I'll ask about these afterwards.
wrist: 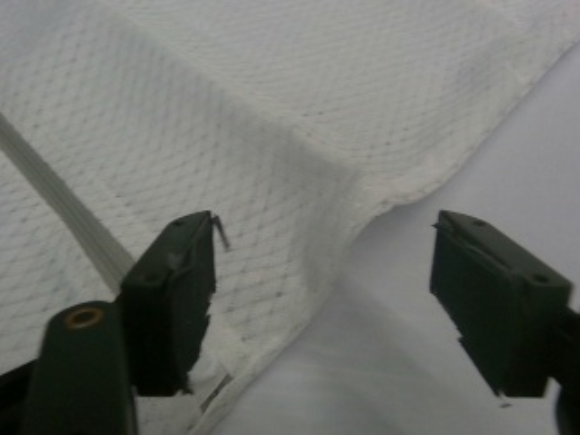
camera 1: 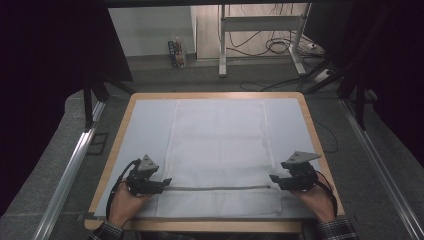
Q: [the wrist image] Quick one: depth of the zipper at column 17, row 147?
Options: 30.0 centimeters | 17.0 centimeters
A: 17.0 centimeters
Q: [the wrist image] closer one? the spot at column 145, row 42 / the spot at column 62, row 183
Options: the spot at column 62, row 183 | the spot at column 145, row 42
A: the spot at column 62, row 183
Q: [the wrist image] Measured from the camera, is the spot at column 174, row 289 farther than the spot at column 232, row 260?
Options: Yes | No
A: No
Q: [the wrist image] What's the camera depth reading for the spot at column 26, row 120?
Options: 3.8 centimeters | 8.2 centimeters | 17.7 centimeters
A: 17.7 centimeters
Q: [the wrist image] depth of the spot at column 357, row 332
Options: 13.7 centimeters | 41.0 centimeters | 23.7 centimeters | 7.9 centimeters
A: 13.7 centimeters
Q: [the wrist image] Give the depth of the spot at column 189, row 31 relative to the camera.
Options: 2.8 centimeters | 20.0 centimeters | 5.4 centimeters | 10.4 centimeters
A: 20.0 centimeters
